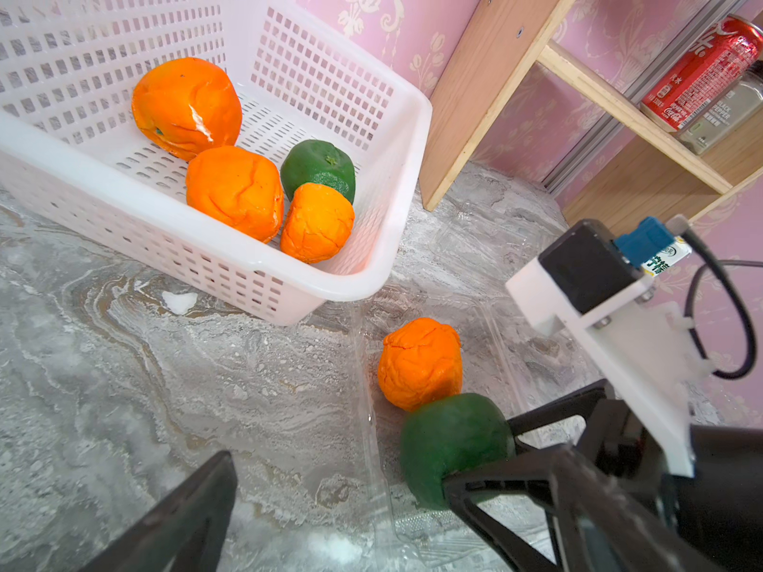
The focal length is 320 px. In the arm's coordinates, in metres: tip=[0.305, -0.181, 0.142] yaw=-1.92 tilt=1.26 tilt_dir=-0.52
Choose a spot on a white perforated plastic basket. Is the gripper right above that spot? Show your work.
White perforated plastic basket: at (50, 62)
Spot straight below the gripper: (285, 528)
Gap right in the picture ≈ -0.216 m
Gap up in the picture ≈ 0.209 m
Picture right, in the arm's axes = (cos(yaw), sin(yaw)) = (cos(-1.92), sin(-1.92)) = (-0.342, -0.940)
Picture up, in the arm's axes = (-sin(yaw), cos(yaw)) = (0.940, -0.342)
Move = gap right × picture right + gap up × picture up = -0.216 × (-0.342, -0.940) + 0.209 × (0.940, -0.342) = (0.270, 0.132) m
New position = tip + move = (0.305, -0.181) + (0.270, 0.132) = (0.575, -0.049) m
Distance to move = √(0.270² + 0.132²) = 0.301 m
Lined up (within 0.02 m)? 0.301 ≥ 0.02, so no
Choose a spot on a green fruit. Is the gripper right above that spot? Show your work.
Green fruit: at (457, 435)
Spot straight below the gripper: (285, 528)
Gap right in the picture ≈ 0.074 m
Gap up in the picture ≈ 0.037 m
Picture right, in the arm's axes = (cos(yaw), sin(yaw)) = (cos(-1.92), sin(-1.92)) = (-0.342, -0.940)
Picture up, in the arm's axes = (-sin(yaw), cos(yaw)) = (0.940, -0.342)
Move = gap right × picture right + gap up × picture up = 0.074 × (-0.342, -0.940) + 0.037 × (0.940, -0.342) = (0.009, -0.082) m
New position = tip + move = (0.305, -0.181) + (0.009, -0.082) = (0.314, -0.263) m
Distance to move = √(0.009² + (-0.082)²) = 0.082 m
Lined up (within 0.02 m)? 0.082 ≥ 0.02, so no
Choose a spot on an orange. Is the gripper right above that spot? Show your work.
Orange: at (187, 110)
Spot straight below the gripper: (285, 528)
Gap right in the picture ≈ -0.145 m
Gap up in the picture ≈ 0.229 m
Picture right, in the arm's axes = (cos(yaw), sin(yaw)) = (cos(-1.92), sin(-1.92)) = (-0.342, -0.940)
Picture up, in the arm's axes = (-sin(yaw), cos(yaw)) = (0.940, -0.342)
Move = gap right × picture right + gap up × picture up = -0.145 × (-0.342, -0.940) + 0.229 × (0.940, -0.342) = (0.265, 0.058) m
New position = tip + move = (0.305, -0.181) + (0.265, 0.058) = (0.570, -0.123) m
Distance to move = √(0.265² + 0.058²) = 0.271 m
Lined up (within 0.02 m)? 0.271 ≥ 0.02, so no
